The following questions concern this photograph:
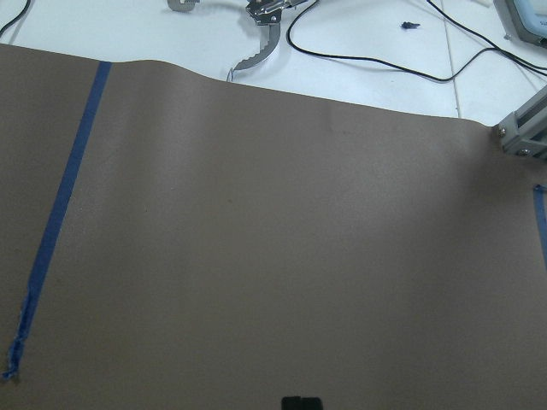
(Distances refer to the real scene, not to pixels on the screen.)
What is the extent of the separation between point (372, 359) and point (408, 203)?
0.133m

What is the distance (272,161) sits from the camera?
0.334 metres

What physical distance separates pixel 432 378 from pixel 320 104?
0.796 feet

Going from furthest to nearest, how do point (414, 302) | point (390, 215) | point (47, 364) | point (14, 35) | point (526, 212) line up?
point (14, 35) → point (526, 212) → point (390, 215) → point (414, 302) → point (47, 364)

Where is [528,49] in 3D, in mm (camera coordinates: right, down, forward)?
(394, -244, 611)

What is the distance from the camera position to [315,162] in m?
0.340

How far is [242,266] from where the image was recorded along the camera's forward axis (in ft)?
0.966

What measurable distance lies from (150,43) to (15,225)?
30.3 cm

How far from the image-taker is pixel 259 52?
0.514 m

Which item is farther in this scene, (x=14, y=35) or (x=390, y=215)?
(x=14, y=35)

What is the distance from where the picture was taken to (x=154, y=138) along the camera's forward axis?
32.3 centimetres

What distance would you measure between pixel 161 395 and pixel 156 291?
0.067 meters

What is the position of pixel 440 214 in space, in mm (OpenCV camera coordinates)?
(143, 6, 341)

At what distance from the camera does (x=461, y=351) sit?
296 millimetres

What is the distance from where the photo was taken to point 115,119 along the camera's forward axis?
0.324 m

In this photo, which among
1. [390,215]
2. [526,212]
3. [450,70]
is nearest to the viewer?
[390,215]

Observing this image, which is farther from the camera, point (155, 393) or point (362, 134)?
point (362, 134)

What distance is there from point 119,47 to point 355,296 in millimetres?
403

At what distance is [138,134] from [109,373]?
0.179m

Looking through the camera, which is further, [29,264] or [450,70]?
[450,70]

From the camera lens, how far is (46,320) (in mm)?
258

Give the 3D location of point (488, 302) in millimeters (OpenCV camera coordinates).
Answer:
(171, 76, 316)

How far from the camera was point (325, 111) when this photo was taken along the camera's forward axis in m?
0.363
